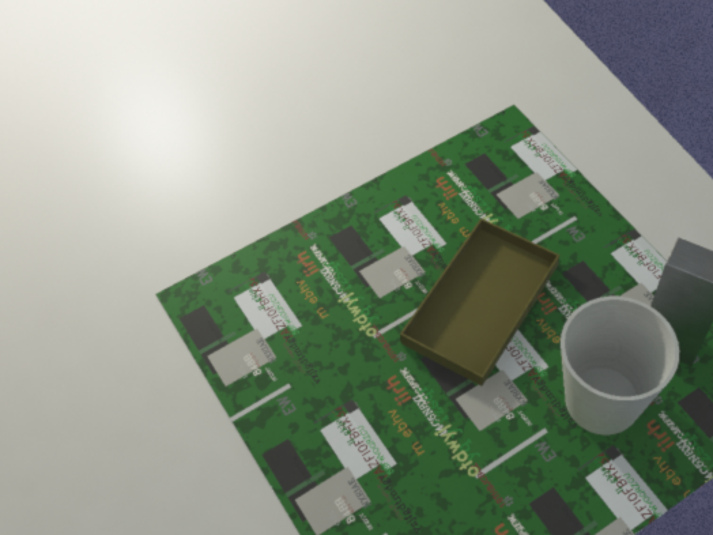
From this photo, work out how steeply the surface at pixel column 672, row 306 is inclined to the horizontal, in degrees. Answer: Approx. 90 degrees
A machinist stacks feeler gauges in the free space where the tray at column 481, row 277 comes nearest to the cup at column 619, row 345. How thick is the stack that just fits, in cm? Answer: Approx. 5.8 centimetres
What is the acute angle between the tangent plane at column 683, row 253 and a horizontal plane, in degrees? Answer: Approx. 0 degrees
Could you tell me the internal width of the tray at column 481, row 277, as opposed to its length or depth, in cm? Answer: Approx. 7.6 centimetres
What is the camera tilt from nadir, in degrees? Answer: Approx. 33 degrees
